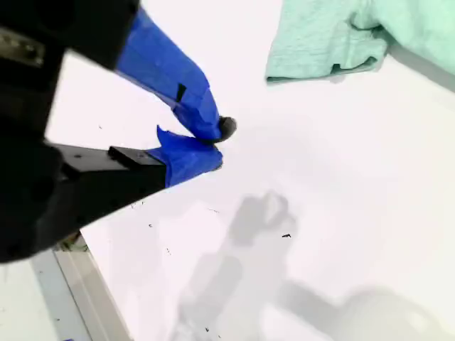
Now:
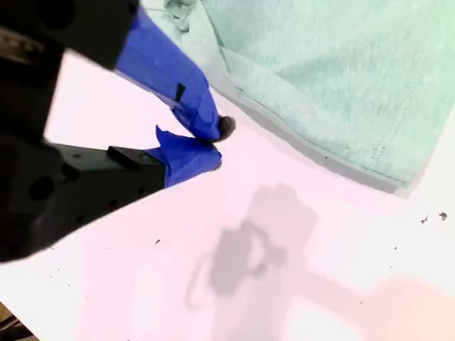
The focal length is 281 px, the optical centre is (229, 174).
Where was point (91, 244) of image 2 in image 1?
[197, 186]
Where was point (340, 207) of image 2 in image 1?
out of view
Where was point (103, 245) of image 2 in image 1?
[214, 194]
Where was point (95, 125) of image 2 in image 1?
[258, 30]
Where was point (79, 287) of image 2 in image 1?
[164, 229]
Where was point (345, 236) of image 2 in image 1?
out of view
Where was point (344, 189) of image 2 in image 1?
out of view
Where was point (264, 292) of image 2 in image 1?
out of view
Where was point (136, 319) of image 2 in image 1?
[232, 304]
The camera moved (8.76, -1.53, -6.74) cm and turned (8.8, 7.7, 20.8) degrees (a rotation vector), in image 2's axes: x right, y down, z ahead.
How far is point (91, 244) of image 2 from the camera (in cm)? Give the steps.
Match in image 1: (197, 186)
Lens distortion: small
Without the rotation = (197, 186) rotated by (-8.8, -7.7, -20.8) degrees = (172, 248)
Parallax in x = 172 − 91 = 81 px
Pixels from centre = 172 − 229 = -57 px
Depth = (focal length × move right − pixels from centre × move ahead) ÷ parallax = (281 × 8.76 − (-57) × (-6.74)) ÷ 81 = (2461.56 − 384.18) ÷ 81 = 2077.38 ÷ 81 = 25.6 cm
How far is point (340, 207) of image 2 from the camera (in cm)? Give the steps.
Match in image 1: out of view, so can't triangulate
Depth by eye ≈ 16.0 cm
